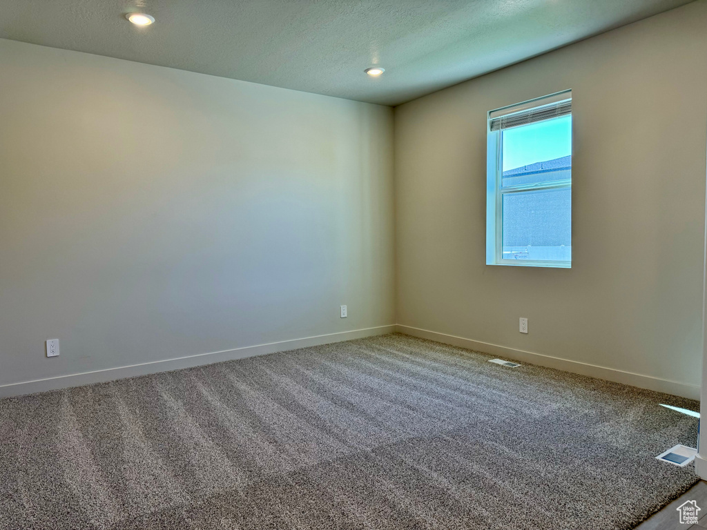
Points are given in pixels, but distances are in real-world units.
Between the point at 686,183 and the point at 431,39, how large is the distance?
183cm

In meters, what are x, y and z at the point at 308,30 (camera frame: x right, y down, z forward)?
(-0.29, -1.51, 3.06)

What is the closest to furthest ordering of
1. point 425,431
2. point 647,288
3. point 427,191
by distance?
1. point 425,431
2. point 647,288
3. point 427,191

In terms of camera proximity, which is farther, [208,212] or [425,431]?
[208,212]

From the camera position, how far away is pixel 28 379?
321 centimetres

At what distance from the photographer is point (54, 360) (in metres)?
3.30

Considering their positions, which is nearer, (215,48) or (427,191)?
(215,48)

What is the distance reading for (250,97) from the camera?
4.08 m

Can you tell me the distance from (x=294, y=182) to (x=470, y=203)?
1593mm

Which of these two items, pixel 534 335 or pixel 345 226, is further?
pixel 345 226

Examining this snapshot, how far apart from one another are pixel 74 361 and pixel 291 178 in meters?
2.25

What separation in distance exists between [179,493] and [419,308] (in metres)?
3.24

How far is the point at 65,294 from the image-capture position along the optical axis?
10.9 ft

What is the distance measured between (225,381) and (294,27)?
7.99ft

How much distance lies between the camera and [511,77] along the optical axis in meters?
3.82

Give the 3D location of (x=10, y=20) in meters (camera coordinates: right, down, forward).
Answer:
(-2.05, -1.46, 2.84)

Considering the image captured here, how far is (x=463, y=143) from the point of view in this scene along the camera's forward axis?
4.23 meters

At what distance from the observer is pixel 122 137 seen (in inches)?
139

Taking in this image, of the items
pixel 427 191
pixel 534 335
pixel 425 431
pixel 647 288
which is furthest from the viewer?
pixel 427 191

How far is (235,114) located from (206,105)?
0.25m

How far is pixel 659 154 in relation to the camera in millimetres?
2957

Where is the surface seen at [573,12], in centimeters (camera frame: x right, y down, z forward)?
(132, -152, 285)

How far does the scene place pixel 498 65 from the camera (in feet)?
12.4
